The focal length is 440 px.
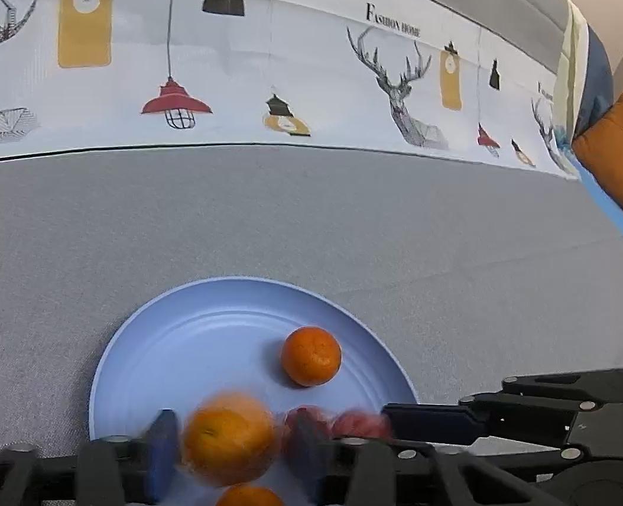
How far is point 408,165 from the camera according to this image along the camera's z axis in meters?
0.596

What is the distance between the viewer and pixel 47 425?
189mm

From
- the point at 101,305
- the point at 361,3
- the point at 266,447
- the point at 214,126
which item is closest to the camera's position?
the point at 266,447

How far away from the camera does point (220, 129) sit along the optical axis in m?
0.471

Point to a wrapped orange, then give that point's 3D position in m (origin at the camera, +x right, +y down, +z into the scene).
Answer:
[230,446], at (-0.025, 0.062, 0.131)

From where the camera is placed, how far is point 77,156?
1.182ft

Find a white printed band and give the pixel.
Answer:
(192, 49)

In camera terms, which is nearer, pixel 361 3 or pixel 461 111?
pixel 361 3

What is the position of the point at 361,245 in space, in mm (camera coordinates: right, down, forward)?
(47, -8, 416)

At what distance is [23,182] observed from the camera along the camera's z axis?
1.021 ft

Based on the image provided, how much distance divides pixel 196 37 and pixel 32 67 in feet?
0.638

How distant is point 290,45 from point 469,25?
435 millimetres

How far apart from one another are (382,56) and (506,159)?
1.163 ft

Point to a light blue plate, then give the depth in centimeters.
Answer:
[204,327], 26.9 centimeters

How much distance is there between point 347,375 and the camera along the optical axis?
0.950 feet

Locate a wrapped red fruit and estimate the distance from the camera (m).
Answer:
(360, 425), 0.199 m

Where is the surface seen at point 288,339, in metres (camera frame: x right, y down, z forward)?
(-0.014, 0.053, 0.269)

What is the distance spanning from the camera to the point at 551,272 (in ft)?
1.842

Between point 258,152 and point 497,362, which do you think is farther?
point 258,152

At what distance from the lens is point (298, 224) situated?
1.313 ft

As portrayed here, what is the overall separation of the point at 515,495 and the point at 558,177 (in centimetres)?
110.6
